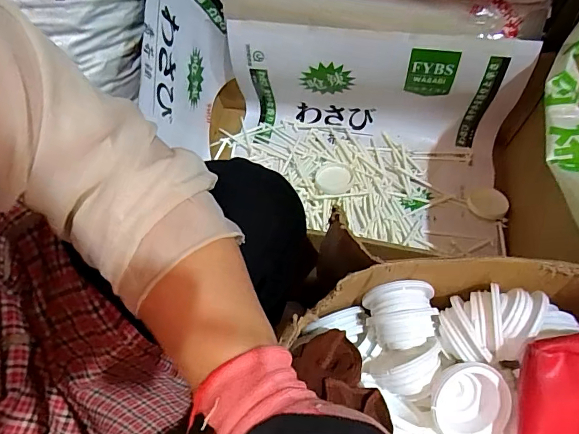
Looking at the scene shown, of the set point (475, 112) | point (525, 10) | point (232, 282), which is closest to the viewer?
point (232, 282)

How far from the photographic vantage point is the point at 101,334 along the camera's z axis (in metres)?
0.369

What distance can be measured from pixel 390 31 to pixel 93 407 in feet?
2.370

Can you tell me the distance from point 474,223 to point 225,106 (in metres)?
0.602

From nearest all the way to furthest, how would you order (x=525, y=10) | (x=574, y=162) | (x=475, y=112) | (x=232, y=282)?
(x=232, y=282)
(x=574, y=162)
(x=525, y=10)
(x=475, y=112)

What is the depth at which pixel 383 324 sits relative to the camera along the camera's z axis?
1.327 feet

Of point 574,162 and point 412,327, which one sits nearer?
point 412,327

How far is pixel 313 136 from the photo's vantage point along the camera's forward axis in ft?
3.085

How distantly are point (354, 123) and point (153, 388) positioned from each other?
691mm

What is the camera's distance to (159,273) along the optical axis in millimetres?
264

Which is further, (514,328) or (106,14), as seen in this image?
(106,14)

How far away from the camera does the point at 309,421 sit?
7.94 inches

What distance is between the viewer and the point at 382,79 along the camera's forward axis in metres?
0.807

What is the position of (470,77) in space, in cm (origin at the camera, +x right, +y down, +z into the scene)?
(34.9, -27.0, 77.7)

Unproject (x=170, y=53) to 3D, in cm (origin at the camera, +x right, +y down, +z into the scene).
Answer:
(-19.5, -26.9, 69.4)

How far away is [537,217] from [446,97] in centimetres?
35.4

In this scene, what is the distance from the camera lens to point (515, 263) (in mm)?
390

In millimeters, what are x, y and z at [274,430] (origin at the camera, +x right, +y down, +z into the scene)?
(-7, 107, 207)

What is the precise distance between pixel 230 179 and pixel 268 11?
1.646ft

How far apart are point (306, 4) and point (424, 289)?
55.5 cm

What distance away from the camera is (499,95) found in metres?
0.817

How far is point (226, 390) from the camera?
0.761 ft

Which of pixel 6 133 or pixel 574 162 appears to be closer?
pixel 6 133
